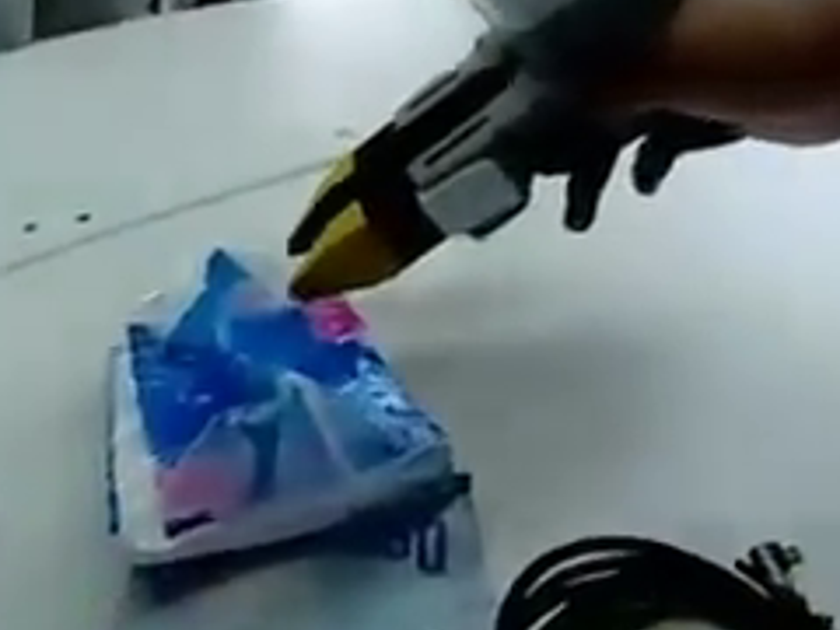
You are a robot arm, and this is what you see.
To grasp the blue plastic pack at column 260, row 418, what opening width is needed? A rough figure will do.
Around 10 centimeters across.

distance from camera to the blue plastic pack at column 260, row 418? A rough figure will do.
Maybe 19 centimeters.

